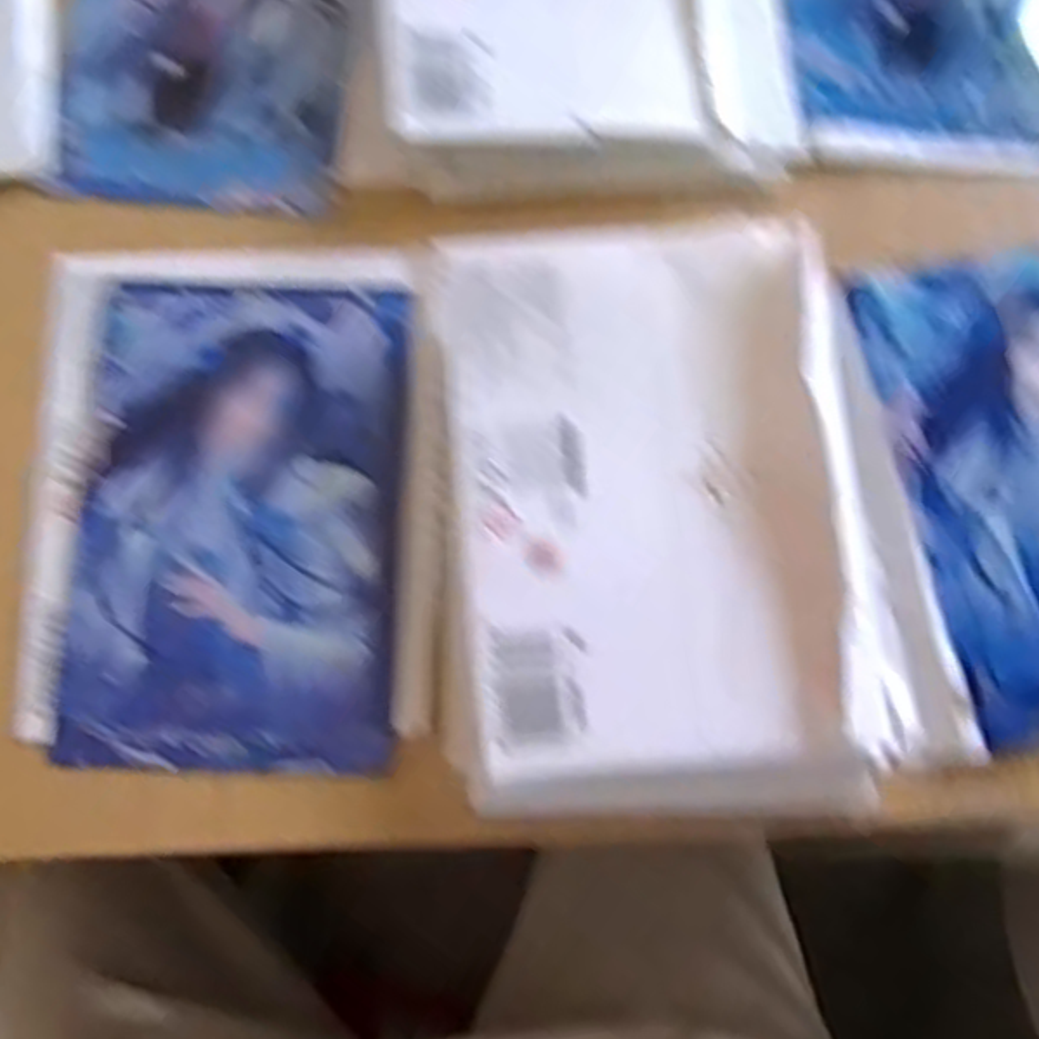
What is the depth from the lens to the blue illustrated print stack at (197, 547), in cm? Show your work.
Edges: (222, 255), (222, 771)
Real span across the view ≈ 17.3 cm
Span in the image = 771 - 255 = 516 px
Focal length ≈ 1110 px
Distance = focal length · real span / span in the image = 1110 · 17.3 / 516 = 37.2 cm
